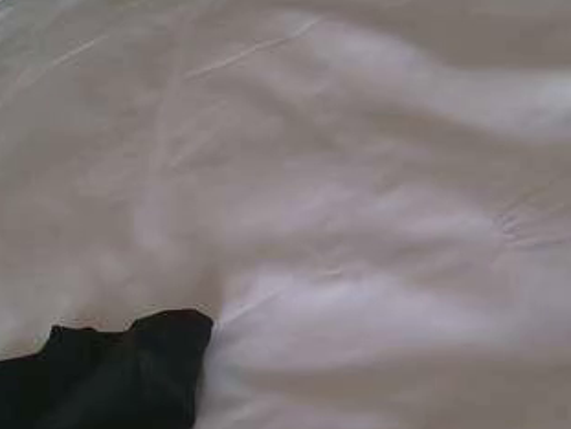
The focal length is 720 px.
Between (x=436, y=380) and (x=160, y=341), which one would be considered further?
(x=160, y=341)

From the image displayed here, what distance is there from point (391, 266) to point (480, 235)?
0.171ft

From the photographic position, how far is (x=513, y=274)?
1.186 ft

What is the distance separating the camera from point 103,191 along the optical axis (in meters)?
0.625

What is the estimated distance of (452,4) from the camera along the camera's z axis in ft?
1.982

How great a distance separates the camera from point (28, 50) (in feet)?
3.491

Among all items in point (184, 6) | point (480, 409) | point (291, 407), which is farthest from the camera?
point (184, 6)

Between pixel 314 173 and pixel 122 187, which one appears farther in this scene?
pixel 122 187

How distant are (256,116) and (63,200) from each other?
188 millimetres

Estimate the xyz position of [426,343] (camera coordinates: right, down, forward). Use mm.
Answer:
(71, 65, 353)

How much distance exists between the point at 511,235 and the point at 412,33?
0.832 feet

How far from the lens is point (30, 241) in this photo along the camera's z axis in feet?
2.012

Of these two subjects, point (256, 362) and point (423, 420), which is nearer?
point (423, 420)

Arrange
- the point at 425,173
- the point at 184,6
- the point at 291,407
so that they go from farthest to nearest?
the point at 184,6 → the point at 425,173 → the point at 291,407

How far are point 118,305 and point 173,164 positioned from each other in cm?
15.0

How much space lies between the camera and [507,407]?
298 millimetres

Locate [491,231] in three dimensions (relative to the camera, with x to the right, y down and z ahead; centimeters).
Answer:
(11.3, 1.0, 39.1)

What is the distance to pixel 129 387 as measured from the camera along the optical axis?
375 mm

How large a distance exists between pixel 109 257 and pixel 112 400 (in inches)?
7.40

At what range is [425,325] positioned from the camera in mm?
364

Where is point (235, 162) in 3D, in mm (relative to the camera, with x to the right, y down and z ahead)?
(-37, -38, 563)

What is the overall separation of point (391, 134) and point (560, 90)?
11.4cm

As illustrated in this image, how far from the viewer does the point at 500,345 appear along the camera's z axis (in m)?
0.331
